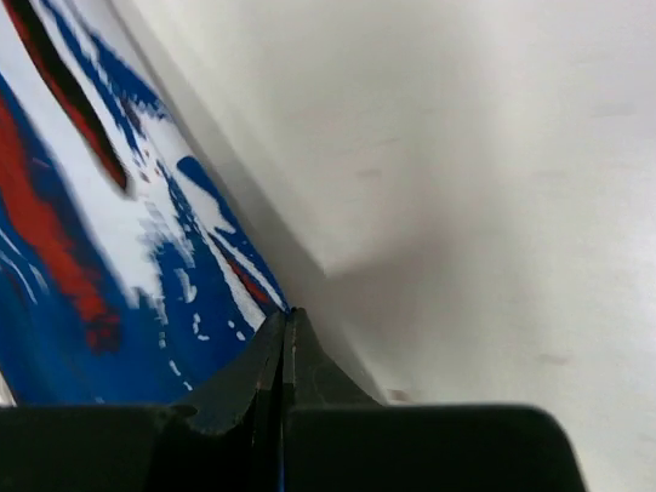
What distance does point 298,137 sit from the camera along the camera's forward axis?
0.481 ft

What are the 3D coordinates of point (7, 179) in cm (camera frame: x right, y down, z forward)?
(-13.4, -2.8, 19.4)

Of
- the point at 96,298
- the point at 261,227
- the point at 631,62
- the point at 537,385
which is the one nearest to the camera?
the point at 631,62

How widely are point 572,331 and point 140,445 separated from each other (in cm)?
12.2

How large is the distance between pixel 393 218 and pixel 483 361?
0.048 m

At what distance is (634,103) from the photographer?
0.370ft

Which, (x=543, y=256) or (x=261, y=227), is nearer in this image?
(x=543, y=256)

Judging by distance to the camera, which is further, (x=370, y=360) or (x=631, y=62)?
(x=370, y=360)

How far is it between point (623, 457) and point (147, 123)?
176 millimetres

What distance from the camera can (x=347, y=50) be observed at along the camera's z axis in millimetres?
136

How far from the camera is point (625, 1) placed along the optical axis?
11.0 centimetres

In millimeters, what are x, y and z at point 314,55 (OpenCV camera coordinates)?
(-4, -55, 140)

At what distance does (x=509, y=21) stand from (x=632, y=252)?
0.064 m

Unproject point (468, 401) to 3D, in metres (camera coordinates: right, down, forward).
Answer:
(0.041, 0.046, 0.140)

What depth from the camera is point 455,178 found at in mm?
131

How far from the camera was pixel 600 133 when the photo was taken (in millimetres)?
116

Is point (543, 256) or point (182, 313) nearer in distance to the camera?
point (543, 256)

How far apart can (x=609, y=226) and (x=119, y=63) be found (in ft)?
0.523

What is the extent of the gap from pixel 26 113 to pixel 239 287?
4.44 inches

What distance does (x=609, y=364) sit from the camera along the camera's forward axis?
0.408ft

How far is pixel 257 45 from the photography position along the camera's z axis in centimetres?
14.6

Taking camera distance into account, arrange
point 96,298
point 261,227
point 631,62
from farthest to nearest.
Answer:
point 96,298, point 261,227, point 631,62

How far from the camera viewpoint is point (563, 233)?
0.404ft
